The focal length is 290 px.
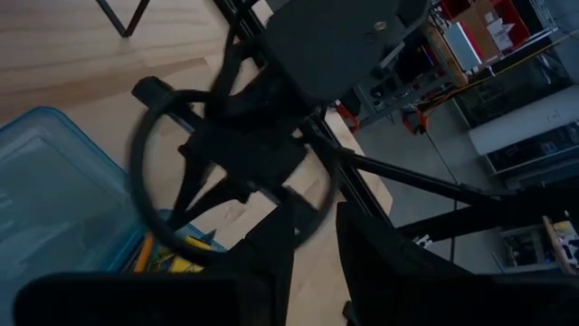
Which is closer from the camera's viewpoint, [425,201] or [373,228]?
[373,228]

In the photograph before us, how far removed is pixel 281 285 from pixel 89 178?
28.6cm

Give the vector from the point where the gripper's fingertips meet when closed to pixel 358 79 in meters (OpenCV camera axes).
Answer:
(0.028, -0.069, 0.057)

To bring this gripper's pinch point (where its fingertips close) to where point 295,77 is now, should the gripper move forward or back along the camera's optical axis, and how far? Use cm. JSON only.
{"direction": "forward", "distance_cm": 5.3}

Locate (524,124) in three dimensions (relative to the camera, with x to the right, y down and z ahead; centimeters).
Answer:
(374.2, -67.0, 465.9)

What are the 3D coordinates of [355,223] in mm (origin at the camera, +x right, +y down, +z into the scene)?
(18, 16, 84)

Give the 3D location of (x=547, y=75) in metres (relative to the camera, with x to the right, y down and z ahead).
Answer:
(3.848, -1.359, 4.353)

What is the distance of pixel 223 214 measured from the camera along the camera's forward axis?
0.379 metres

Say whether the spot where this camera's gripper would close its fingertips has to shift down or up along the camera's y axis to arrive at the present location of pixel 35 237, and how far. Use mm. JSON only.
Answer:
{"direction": "down", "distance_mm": 40}

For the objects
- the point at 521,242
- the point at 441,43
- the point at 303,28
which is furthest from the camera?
the point at 521,242

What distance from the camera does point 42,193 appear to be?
0.254 meters

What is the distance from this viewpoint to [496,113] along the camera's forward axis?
483.1cm

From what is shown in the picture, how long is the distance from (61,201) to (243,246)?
27.5 centimetres

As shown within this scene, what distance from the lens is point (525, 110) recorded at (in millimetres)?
4597

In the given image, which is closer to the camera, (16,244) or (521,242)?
(16,244)

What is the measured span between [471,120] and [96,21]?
584.0 centimetres

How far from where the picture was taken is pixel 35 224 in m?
0.242

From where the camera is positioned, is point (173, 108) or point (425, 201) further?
point (425, 201)

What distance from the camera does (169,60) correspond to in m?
0.418

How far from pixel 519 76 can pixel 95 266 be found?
19.313 feet

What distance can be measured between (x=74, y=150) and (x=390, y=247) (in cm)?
32.2

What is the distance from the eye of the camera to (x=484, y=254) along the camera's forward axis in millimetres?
4189

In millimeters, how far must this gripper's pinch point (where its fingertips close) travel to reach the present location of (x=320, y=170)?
468

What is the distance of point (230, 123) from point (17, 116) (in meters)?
0.221

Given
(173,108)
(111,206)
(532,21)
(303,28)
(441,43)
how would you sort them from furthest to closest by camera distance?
(532,21)
(441,43)
(111,206)
(173,108)
(303,28)

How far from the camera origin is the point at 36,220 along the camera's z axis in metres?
0.244

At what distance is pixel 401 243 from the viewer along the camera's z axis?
7.2cm
